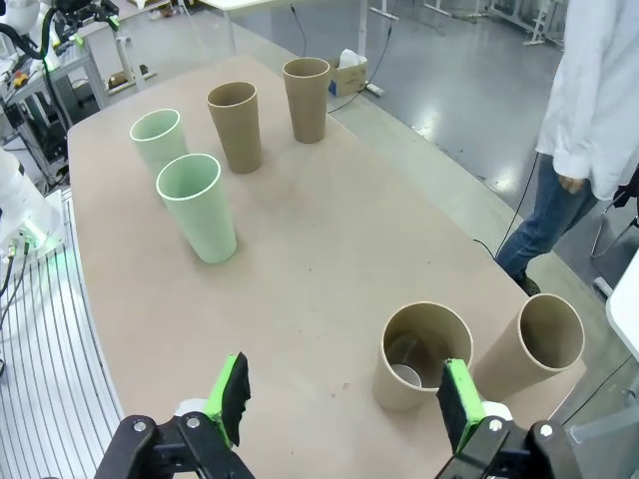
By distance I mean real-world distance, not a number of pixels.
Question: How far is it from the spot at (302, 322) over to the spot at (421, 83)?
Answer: 271.1 centimetres

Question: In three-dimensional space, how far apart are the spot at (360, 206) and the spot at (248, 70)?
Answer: 61.6 centimetres

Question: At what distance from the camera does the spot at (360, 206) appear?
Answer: 61.3 centimetres

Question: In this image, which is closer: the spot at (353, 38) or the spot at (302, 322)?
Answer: the spot at (302, 322)

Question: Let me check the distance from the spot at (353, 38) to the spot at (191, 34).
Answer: 192.8 centimetres

